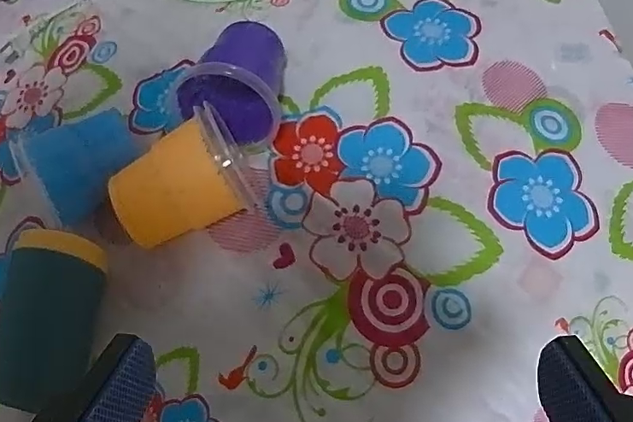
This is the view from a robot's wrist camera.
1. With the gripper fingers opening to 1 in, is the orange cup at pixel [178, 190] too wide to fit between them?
yes
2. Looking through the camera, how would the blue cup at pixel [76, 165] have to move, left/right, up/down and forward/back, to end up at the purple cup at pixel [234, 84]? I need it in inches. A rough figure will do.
right: 4 in, up: 2 in, forward: 1 in
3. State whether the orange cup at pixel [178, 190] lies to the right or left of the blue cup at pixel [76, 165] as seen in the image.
right
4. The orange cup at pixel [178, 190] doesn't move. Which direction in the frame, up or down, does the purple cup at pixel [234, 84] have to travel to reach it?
down
